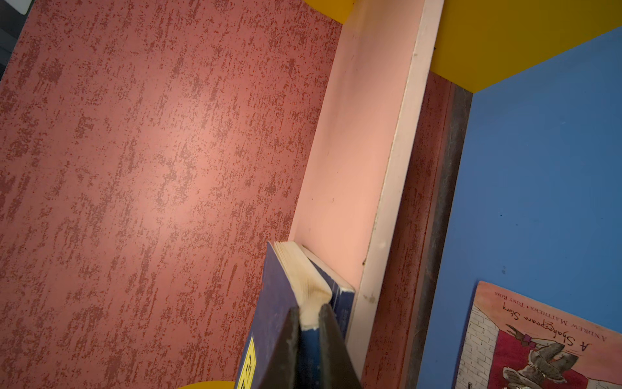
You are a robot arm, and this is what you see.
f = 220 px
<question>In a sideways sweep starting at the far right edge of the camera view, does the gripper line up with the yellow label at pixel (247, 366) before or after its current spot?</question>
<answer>after</answer>
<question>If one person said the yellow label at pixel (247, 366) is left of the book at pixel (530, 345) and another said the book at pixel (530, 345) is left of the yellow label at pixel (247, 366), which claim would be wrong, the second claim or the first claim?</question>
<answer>the second claim</answer>
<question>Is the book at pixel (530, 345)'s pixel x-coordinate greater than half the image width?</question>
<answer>yes</answer>
